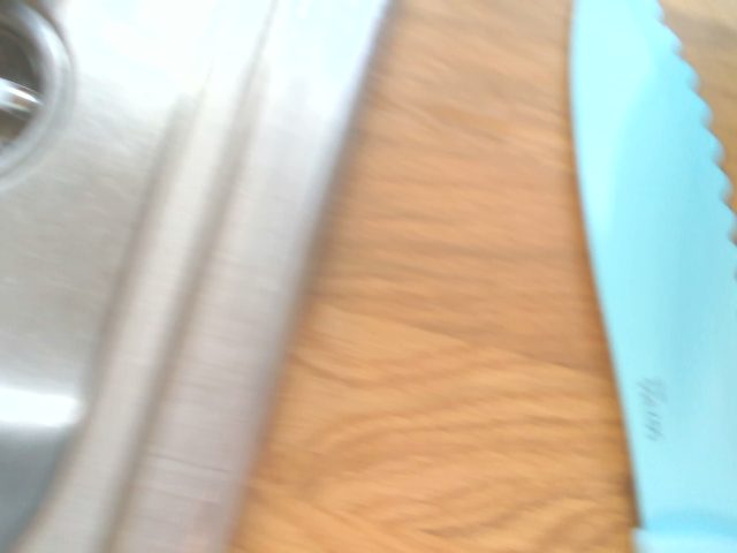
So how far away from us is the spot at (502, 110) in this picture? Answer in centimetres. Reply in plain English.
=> The spot at (502, 110) sits about 19.4 cm away.
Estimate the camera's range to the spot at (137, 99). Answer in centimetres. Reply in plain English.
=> The depth is 18.4 cm.
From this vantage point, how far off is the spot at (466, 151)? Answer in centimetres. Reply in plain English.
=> I'd say 19.4 cm.
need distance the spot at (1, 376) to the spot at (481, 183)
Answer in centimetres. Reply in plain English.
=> ~13.6 cm
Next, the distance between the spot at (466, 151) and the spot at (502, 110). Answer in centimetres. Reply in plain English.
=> It's about 1.5 cm.
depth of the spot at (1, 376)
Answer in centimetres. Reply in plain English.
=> 18.1 cm from the camera.
